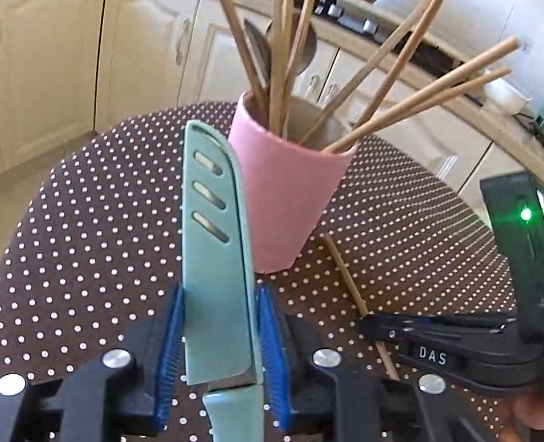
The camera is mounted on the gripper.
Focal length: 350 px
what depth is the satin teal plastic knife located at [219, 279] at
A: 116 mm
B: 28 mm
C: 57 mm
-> A: 116 mm
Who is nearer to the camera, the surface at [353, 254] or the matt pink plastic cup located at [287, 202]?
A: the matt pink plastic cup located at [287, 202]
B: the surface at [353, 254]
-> A: the matt pink plastic cup located at [287, 202]
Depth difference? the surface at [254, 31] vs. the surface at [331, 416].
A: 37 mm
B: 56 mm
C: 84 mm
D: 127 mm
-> D: 127 mm
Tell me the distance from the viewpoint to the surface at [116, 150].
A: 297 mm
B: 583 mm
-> A: 297 mm
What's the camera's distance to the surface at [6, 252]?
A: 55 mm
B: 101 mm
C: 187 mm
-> C: 187 mm
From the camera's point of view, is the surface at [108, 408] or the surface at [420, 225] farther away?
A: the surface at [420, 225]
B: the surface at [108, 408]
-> A: the surface at [420, 225]
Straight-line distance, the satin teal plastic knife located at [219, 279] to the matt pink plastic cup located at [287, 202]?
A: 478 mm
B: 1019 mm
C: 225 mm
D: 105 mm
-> D: 105 mm
